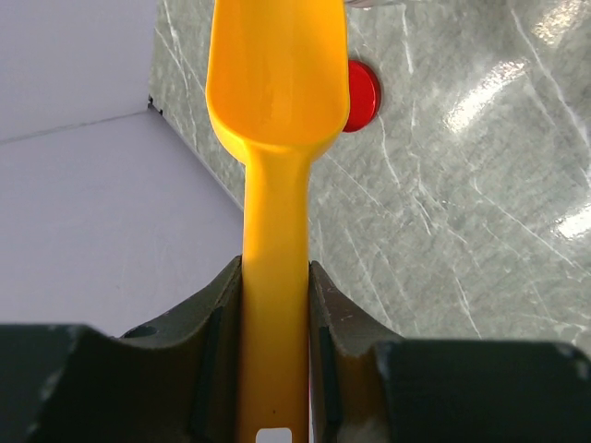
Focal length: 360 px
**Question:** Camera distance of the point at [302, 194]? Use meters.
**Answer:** ~0.134 m

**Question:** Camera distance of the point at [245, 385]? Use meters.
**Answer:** ~0.114 m

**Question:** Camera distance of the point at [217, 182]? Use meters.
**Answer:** ~0.624 m

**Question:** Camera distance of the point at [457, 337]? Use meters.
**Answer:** ~0.385 m

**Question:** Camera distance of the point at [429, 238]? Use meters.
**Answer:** ~0.353 m

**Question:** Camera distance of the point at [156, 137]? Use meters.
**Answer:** ~0.624 m

